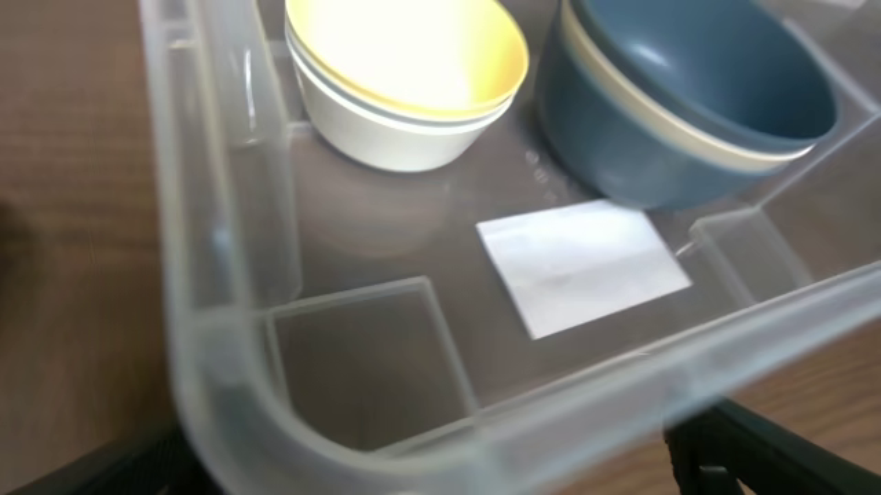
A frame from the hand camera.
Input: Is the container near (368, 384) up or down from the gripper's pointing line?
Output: down
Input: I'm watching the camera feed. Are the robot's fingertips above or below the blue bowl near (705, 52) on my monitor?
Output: below
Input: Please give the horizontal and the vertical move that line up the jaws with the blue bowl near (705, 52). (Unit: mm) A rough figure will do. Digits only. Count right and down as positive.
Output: [186, -59]
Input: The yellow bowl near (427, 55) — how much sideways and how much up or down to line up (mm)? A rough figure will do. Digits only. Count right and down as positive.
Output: [-10, -58]
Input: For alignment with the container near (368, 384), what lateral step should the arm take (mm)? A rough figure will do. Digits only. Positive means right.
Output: -32
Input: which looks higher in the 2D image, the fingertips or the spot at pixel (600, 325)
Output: the spot at pixel (600, 325)
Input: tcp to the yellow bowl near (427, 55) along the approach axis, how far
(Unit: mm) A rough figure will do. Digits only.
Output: 226
